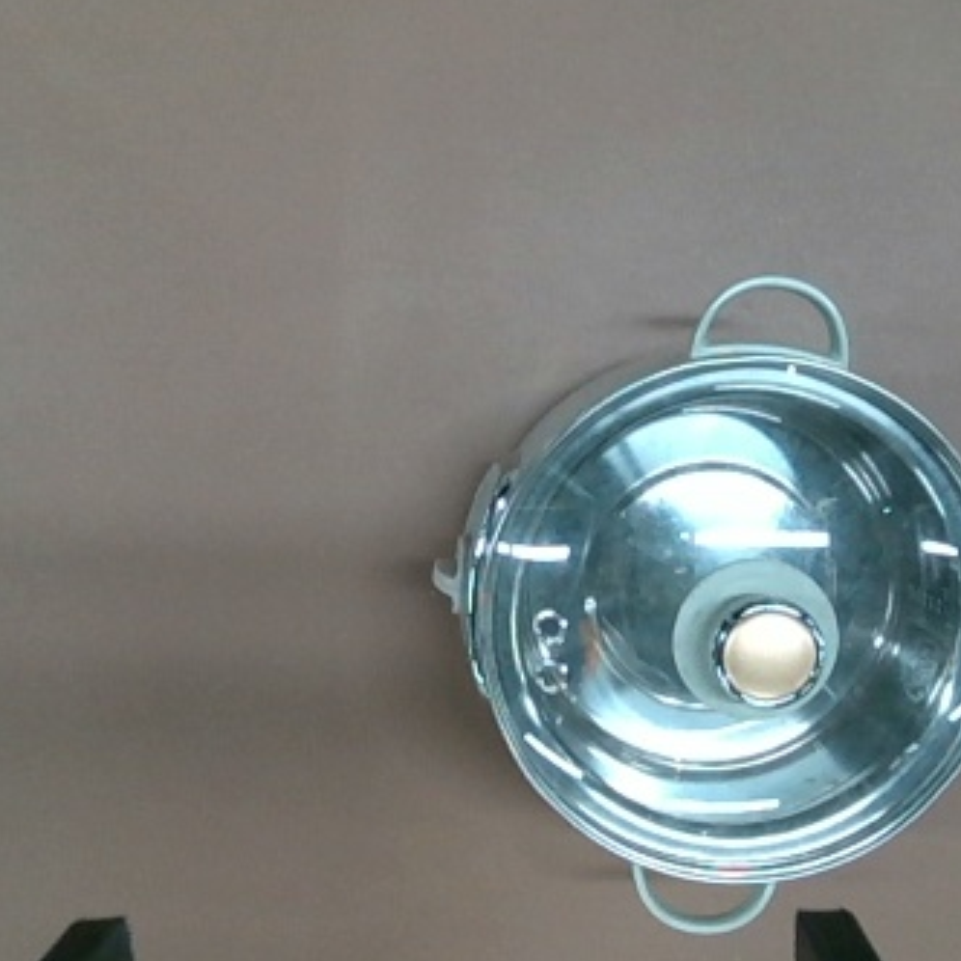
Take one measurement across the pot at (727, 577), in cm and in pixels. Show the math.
Real span ≈ 24.7 cm
Edges: (525, 770), (954, 448)
Span in the image = sqrt((954 - 525)^2 + (770 - 448)^2) = 536 px
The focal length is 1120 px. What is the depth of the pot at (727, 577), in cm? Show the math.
Distance from the camera = focal length * real span / span in the image = 1120 * 24.7 / 536 = 51.6 cm
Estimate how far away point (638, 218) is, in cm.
61.2
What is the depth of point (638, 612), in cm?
59.6
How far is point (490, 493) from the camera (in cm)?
57.0
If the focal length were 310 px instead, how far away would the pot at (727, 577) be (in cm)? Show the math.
Distance from the camera = focal length * real span / span in the image = 310 * 24.7 / 536 = 14.3 cm
